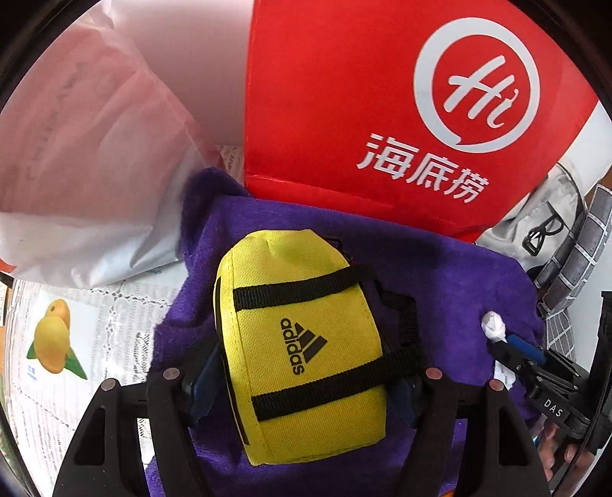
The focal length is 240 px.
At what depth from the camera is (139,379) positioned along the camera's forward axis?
141 mm

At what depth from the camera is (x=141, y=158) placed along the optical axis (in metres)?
0.094

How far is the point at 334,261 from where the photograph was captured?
0.368 ft

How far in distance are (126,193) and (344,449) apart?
0.508 feet

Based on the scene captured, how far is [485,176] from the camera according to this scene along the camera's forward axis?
0.110 m

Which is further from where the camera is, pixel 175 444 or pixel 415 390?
pixel 415 390

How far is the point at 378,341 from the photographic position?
93mm

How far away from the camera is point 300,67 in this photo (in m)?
0.073

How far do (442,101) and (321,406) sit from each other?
0.471ft

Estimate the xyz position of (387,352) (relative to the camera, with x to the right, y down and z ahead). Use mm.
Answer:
(35, 36, 88)

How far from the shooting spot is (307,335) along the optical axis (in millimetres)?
91

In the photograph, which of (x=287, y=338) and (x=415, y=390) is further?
(x=287, y=338)

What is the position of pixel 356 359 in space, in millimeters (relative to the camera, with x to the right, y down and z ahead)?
(22, 37, 88)

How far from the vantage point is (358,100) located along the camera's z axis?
0.282 feet

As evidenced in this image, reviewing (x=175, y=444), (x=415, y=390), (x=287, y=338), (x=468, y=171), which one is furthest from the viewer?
(x=468, y=171)

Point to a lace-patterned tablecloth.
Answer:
(114, 317)

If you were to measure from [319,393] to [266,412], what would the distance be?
0.021 metres

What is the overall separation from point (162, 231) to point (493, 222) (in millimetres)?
255

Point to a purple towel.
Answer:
(439, 275)
